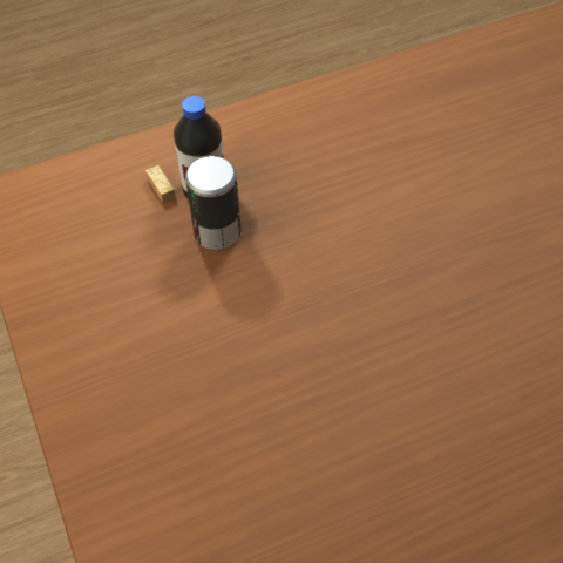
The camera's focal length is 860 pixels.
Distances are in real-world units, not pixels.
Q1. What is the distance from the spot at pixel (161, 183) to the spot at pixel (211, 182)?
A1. 16.1 cm

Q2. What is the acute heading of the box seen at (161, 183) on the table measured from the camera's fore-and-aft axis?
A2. 28°

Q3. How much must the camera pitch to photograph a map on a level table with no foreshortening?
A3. 36°

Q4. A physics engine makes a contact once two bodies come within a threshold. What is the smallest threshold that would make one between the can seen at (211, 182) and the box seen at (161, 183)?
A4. 5.8 cm

